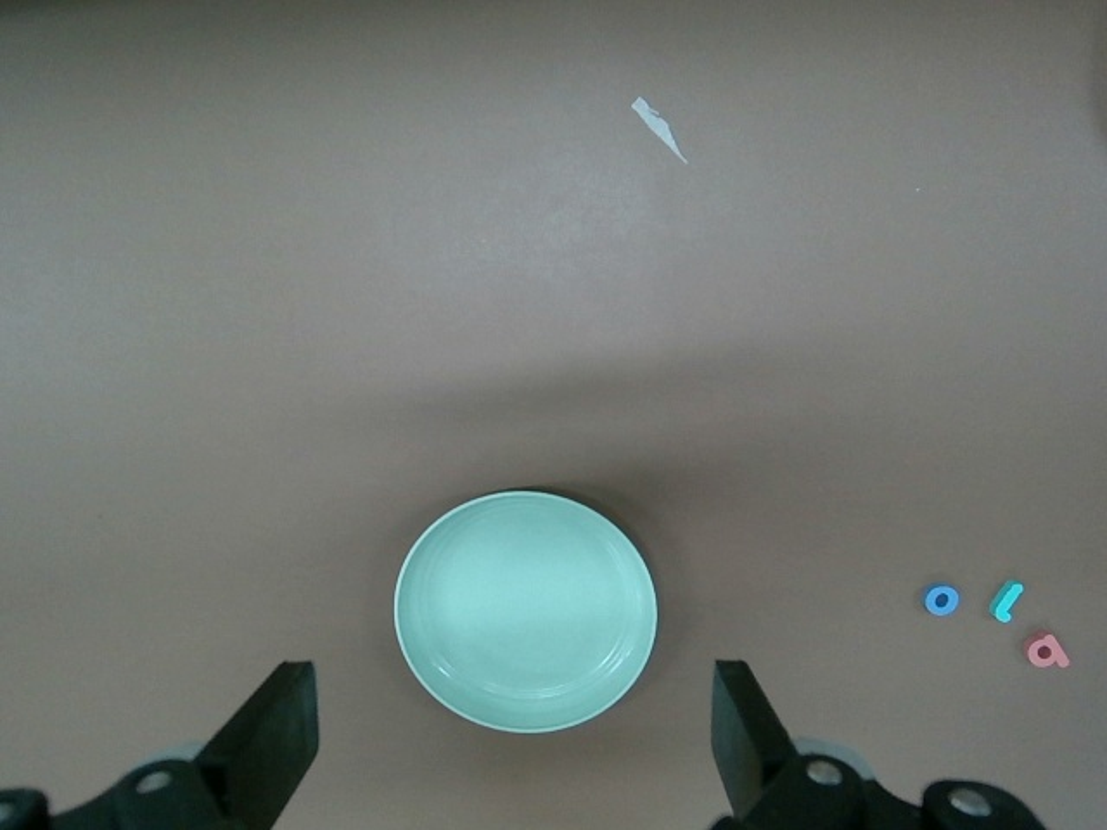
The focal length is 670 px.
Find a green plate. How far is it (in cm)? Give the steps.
Position in the image: (524, 595)
Edge pixels: (395, 612), (656, 612)
Apparent span = 656 − 395 = 261 px
True span ≈ 19.9 cm
Depth = focal length × true span / apparent span = 670 × 19.9 / 261 = 51.1 cm
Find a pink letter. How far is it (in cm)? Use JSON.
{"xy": [1043, 649], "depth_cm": 52.6}
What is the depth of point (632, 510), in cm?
51.4
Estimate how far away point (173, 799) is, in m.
0.099
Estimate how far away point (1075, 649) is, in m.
0.524
